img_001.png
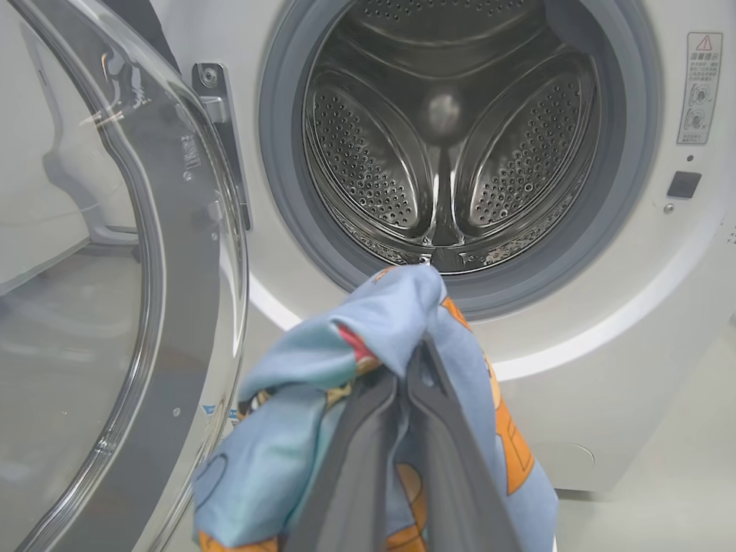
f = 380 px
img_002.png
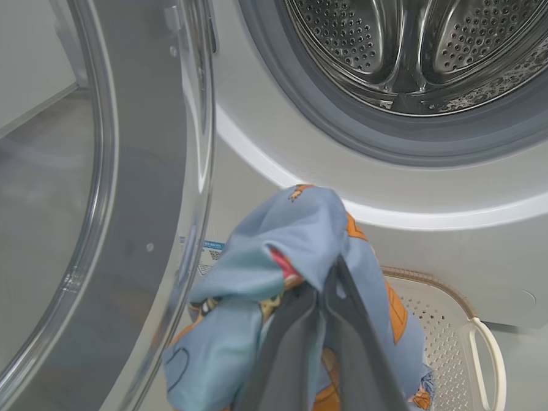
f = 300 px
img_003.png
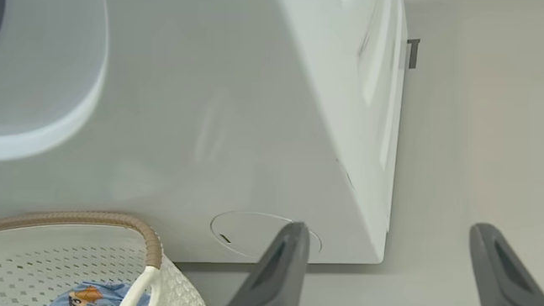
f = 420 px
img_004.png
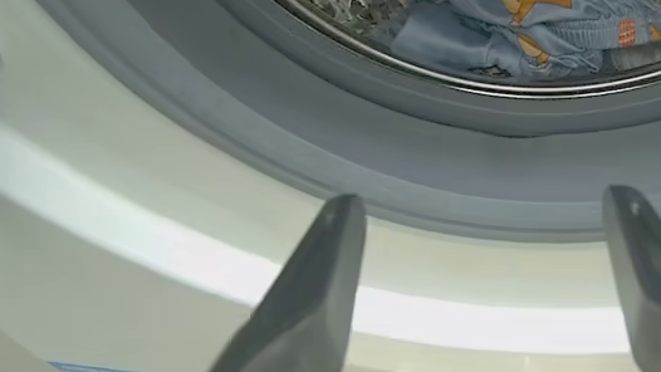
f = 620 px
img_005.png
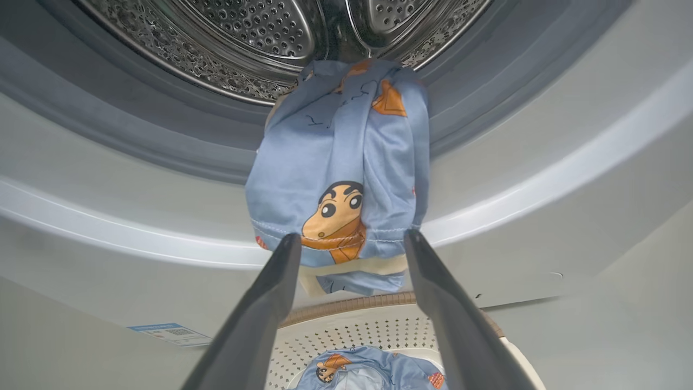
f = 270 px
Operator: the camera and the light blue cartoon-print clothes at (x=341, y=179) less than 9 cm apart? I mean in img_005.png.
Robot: no
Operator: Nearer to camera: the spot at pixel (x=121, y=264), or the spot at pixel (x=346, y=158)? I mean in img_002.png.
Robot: the spot at pixel (x=121, y=264)
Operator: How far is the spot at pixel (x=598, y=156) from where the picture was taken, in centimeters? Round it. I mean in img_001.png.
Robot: about 33 cm
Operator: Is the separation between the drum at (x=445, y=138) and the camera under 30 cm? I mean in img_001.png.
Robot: no
